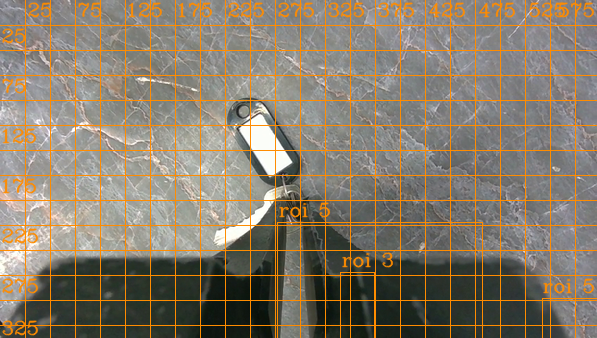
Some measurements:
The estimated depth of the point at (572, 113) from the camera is 145 mm.
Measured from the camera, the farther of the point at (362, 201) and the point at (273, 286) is the point at (362, 201).
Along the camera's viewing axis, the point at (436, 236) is 154 mm out.
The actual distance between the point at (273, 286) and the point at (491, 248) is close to 123 mm.
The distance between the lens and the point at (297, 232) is 158 mm.
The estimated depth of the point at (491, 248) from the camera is 152 mm.
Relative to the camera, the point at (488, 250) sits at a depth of 152 mm.
